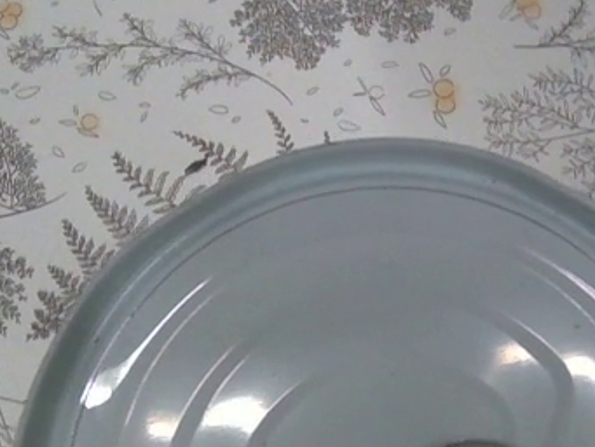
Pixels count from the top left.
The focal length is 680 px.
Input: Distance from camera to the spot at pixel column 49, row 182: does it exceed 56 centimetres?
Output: No
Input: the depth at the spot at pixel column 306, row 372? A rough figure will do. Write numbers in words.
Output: Seven centimetres
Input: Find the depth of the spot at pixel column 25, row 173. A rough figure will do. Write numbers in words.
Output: Thirty-three centimetres
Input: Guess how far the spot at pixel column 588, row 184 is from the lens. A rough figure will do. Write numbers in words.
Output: Thirty centimetres
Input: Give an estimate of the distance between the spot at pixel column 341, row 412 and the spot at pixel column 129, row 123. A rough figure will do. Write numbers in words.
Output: Twenty-eight centimetres
